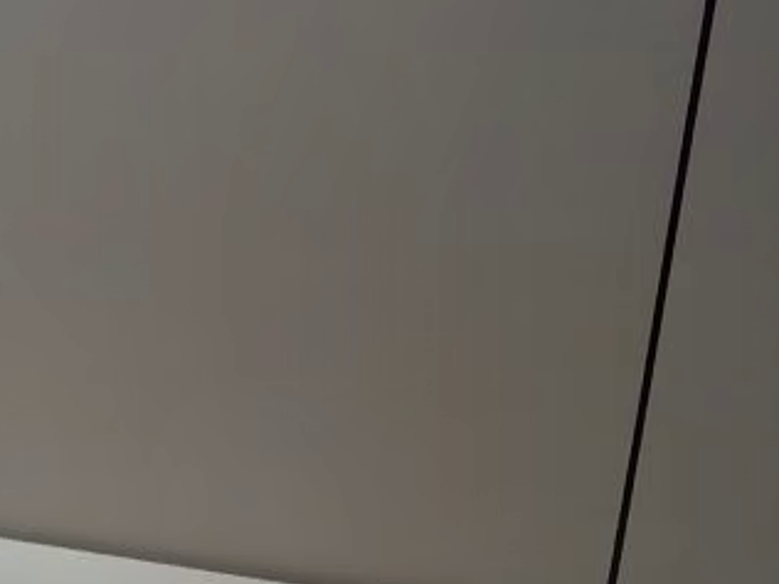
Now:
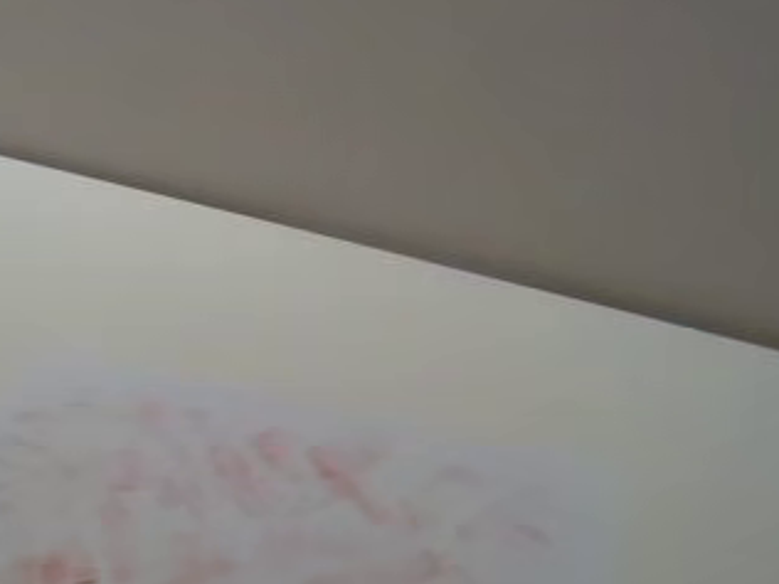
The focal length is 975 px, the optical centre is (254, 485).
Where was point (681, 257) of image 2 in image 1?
[403, 554]
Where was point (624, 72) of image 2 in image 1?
[337, 434]
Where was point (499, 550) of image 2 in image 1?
out of view
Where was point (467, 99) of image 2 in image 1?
[232, 457]
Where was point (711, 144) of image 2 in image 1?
[405, 477]
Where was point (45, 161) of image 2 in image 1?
out of view
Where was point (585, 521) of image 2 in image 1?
out of view
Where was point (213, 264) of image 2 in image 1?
out of view
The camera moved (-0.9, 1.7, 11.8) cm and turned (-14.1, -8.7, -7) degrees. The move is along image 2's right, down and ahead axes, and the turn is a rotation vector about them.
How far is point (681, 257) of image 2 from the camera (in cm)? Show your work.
Match in image 1: (403, 554)
Lens distortion: small
With the camera's turn undone = (403, 554) rotated by (14.1, 8.7, 7) degrees = (567, 339)
Shift in x = 567 - 681 = -114 px
Pixels from centre = 567 - 254 = 313 px
Depth = (focal length * move right - pixels from centre * move ahead) / shift = (975 * (-0.9) - 313 * 11.8) / (-114) = (-877.5 - 3693.4) / (-114) = -4570.9 / (-114) = 40.1 cm
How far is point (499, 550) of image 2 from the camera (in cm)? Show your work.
Match in image 1: out of view, so can't triangulate
Depth by eye ~ 28.7 cm
